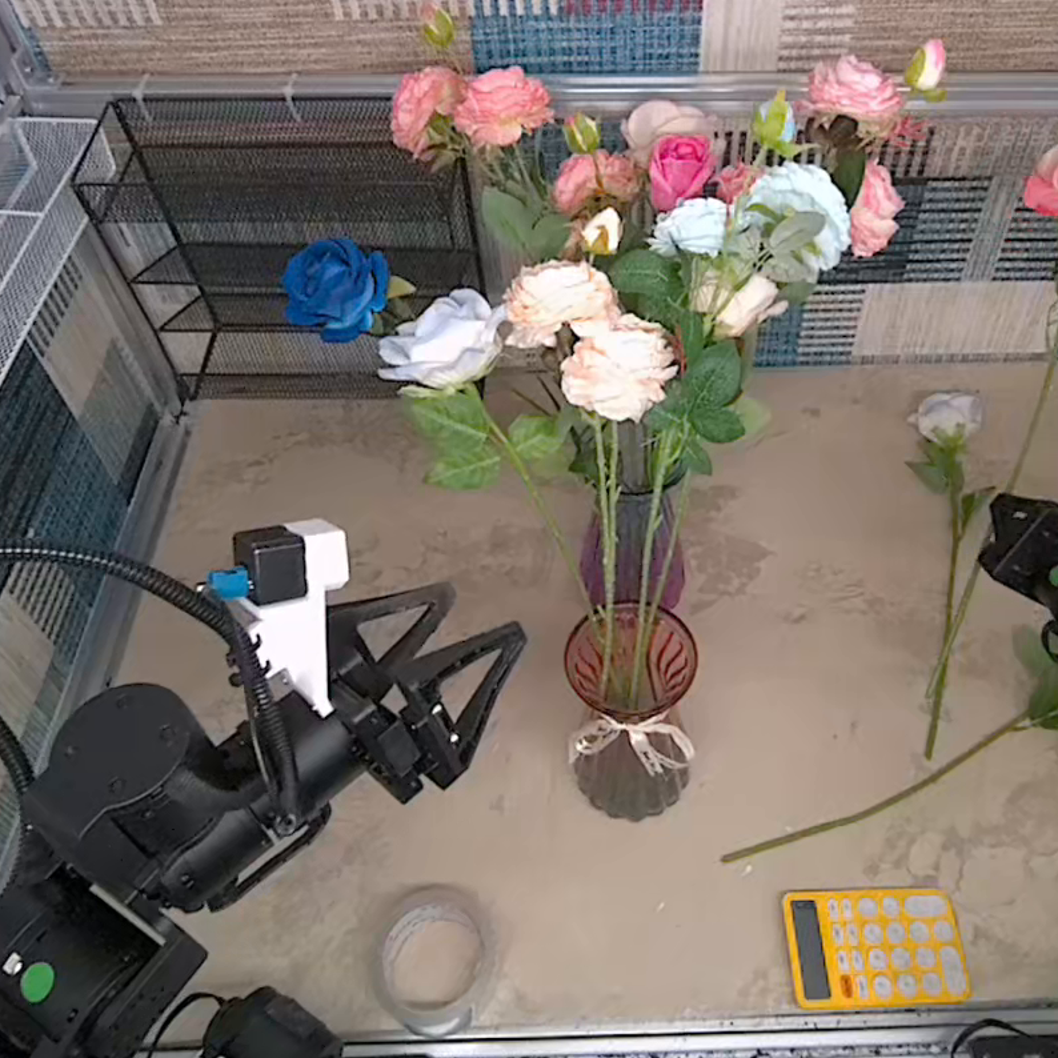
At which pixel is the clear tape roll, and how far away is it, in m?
(421, 904), 0.801 m
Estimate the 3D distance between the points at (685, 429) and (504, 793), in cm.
40.0
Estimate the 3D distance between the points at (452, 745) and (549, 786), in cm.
42.0
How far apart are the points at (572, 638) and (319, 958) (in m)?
0.34
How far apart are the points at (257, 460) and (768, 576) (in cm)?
59.3
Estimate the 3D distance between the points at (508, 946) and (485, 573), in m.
0.37
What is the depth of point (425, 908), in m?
0.80
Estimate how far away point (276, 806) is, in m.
0.48
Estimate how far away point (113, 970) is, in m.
0.42
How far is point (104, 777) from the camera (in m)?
0.41
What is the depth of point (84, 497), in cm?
107.6
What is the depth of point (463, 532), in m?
1.09
